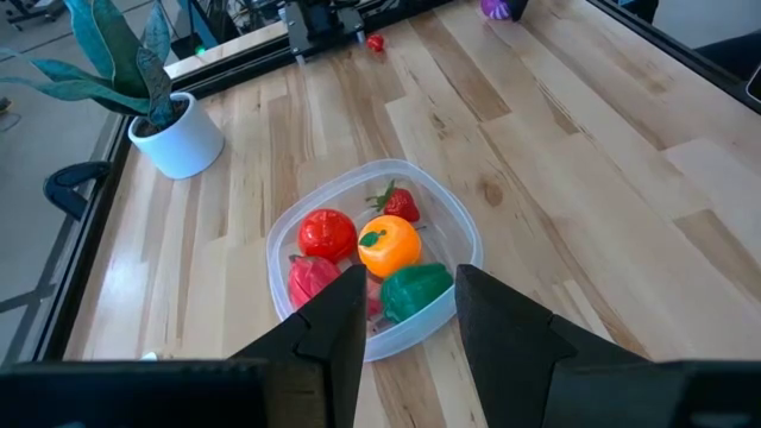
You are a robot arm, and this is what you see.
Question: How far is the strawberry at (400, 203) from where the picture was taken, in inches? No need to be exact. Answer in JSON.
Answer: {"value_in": 14}

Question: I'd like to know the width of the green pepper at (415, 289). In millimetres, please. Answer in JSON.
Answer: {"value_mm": 34}

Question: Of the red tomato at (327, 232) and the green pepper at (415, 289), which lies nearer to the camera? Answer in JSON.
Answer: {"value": "green pepper"}

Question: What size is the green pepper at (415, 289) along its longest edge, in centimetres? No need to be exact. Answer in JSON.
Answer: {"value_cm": 6}

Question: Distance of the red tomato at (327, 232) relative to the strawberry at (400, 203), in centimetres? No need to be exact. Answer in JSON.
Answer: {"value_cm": 7}

